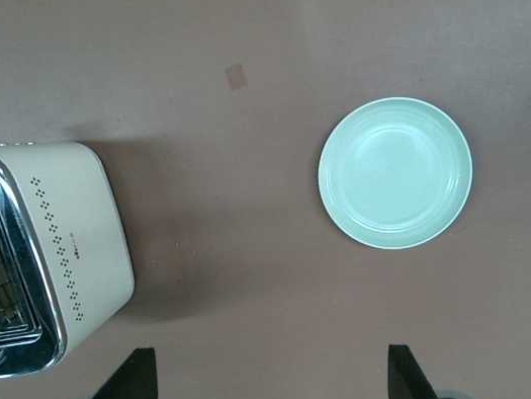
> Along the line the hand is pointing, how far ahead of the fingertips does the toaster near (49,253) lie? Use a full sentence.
To be level with the toaster near (49,253), the gripper must still advance 247 mm.
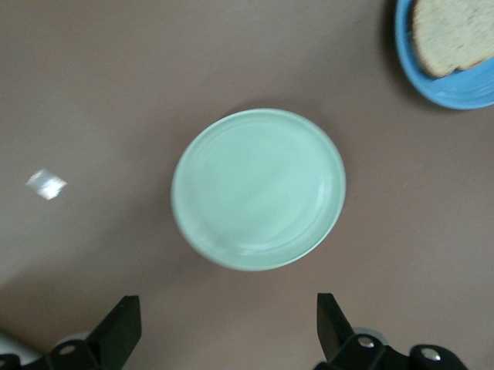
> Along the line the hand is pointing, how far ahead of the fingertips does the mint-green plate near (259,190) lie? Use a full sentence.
To be level with the mint-green plate near (259,190), the gripper must still advance 205 mm.
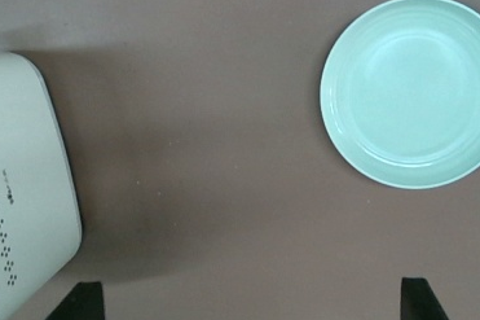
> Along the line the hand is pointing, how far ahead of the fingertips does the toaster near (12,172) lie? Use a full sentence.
To be level with the toaster near (12,172), the gripper must still advance 289 mm.
